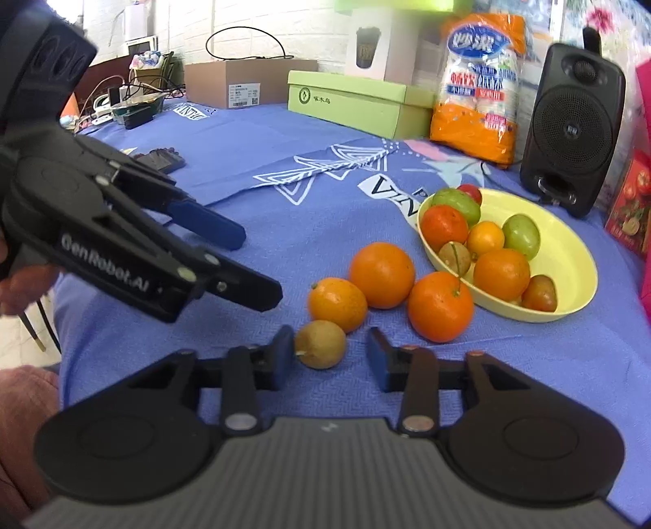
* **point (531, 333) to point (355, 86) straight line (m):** 0.445
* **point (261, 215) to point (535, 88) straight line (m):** 0.488
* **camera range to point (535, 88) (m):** 0.355
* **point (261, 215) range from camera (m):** 0.256
